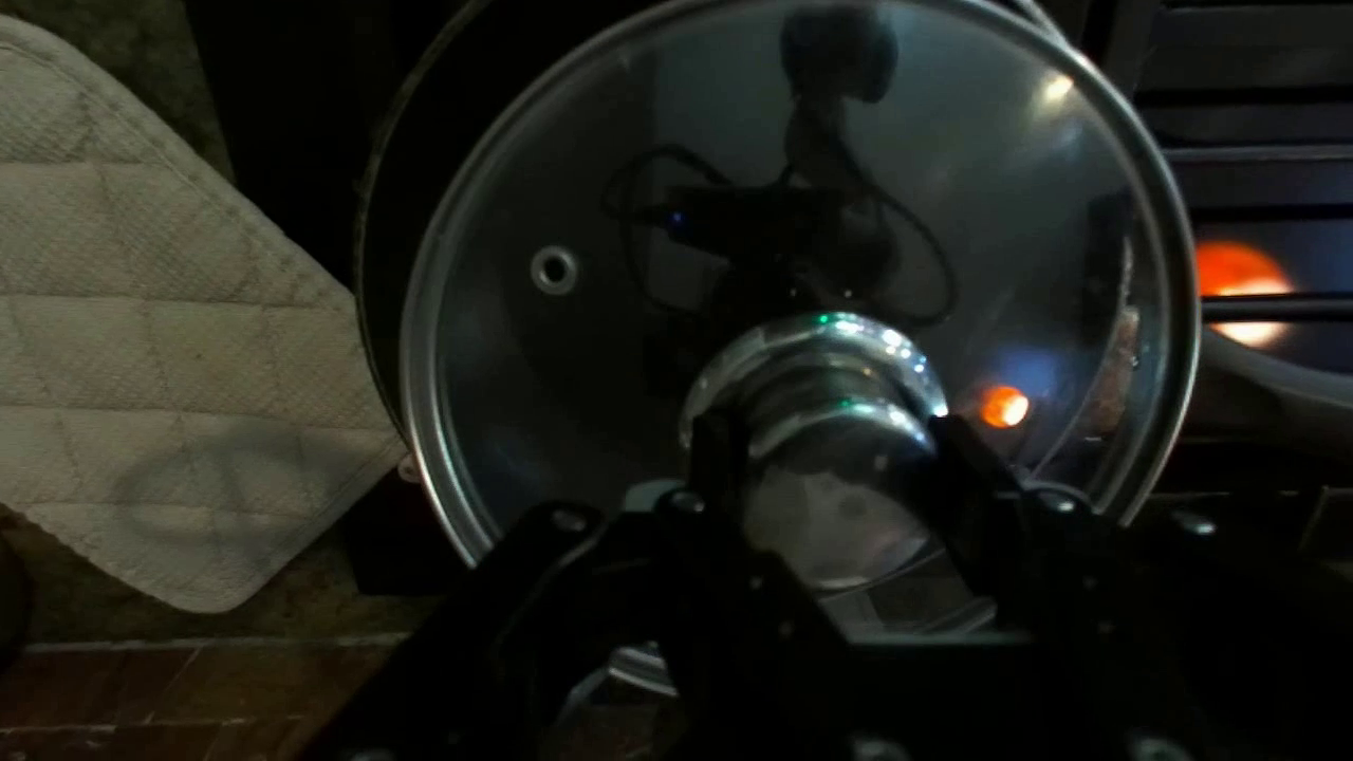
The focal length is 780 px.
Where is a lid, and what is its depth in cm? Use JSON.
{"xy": [777, 160], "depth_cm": 17.0}
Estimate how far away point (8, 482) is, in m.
0.34
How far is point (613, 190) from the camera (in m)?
0.17
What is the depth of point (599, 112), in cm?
16.4
